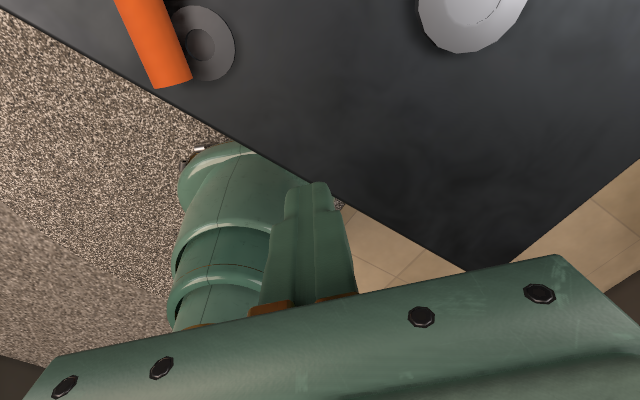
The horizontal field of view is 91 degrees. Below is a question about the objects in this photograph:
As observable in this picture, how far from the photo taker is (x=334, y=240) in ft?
0.342

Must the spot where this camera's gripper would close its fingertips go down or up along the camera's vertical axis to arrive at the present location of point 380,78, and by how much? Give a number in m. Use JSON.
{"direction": "up", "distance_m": 0.089}

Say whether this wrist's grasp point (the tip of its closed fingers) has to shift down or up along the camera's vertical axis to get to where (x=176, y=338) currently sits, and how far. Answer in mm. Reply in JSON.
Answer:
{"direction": "down", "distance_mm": 28}

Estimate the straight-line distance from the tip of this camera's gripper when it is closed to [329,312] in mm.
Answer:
93

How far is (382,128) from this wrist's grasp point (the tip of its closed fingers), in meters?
0.122

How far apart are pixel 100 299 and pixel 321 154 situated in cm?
167.2

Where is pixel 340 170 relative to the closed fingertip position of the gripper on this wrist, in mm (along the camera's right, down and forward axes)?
(22, -26, 112)

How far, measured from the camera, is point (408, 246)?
4.330ft

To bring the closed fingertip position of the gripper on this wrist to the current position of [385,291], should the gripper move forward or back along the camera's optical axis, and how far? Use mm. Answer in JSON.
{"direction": "back", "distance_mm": 89}

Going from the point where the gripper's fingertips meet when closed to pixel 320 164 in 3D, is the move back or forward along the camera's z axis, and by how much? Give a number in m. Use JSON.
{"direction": "forward", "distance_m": 0.109}

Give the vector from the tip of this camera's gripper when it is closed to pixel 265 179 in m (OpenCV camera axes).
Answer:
(-0.122, -0.048, 0.575)

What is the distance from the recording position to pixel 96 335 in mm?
1607

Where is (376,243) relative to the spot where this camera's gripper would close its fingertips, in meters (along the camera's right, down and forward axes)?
(0.240, 0.180, 1.157)

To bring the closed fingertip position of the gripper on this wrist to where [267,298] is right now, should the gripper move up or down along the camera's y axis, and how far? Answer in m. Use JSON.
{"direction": "down", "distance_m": 0.027}

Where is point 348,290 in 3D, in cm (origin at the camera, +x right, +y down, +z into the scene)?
(0.8, 2.4, 8.4)

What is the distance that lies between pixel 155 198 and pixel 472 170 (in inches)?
47.28

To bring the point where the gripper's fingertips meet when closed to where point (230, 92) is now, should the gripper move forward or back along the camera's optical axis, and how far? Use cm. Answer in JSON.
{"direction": "forward", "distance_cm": 7.9}

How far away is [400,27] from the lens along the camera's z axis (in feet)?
0.692

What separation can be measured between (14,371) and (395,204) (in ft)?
7.735

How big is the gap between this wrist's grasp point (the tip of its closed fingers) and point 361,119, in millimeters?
116
